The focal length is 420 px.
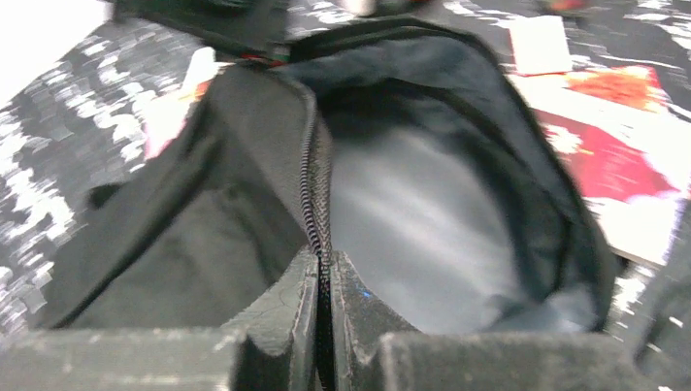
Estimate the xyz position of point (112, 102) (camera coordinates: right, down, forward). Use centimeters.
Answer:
(-29.7, -11.8, 52.3)

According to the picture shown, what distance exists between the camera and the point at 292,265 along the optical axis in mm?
121

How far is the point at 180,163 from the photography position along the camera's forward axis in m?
0.316

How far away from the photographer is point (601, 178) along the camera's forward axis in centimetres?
33.9

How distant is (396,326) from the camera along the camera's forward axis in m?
0.081

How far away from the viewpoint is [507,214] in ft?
1.084

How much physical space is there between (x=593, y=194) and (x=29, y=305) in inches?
21.60

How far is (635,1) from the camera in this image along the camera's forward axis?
1.432 ft

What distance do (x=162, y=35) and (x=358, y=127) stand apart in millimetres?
365

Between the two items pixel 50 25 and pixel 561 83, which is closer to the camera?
pixel 561 83

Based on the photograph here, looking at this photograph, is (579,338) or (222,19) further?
(222,19)

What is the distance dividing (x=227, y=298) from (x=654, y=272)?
1.087 ft

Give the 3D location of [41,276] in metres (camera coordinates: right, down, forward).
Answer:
(-0.330, 0.088, 0.436)

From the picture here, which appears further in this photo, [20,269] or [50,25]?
[50,25]

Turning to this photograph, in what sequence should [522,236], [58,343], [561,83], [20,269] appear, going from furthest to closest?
[20,269] → [561,83] → [522,236] → [58,343]

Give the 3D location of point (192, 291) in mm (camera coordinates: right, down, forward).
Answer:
(-115, 73, 310)

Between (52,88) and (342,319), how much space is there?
2.110 ft

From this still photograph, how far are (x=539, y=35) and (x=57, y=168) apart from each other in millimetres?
561

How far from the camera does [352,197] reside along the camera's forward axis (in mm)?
339

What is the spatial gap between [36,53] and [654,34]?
74.2 centimetres

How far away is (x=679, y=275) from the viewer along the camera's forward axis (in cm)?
32.9

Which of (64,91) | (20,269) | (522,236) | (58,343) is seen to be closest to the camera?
(58,343)

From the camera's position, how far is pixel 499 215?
333 millimetres
